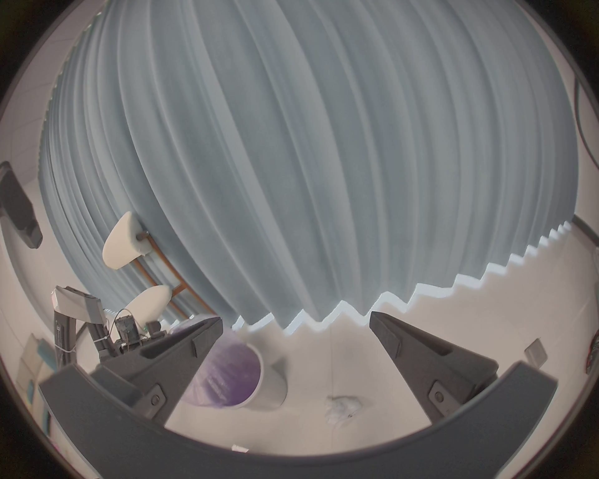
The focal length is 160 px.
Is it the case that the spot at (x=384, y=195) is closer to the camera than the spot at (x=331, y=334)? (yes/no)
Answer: yes
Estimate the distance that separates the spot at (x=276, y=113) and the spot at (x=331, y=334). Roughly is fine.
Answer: approximately 0.82 metres
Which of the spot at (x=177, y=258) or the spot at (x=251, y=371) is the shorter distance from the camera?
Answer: the spot at (x=251, y=371)
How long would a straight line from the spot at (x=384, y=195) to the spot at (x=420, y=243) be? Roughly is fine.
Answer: approximately 0.24 metres
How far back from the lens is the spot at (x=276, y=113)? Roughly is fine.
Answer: approximately 0.35 metres
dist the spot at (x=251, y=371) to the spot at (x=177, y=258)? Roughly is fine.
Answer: approximately 0.57 metres
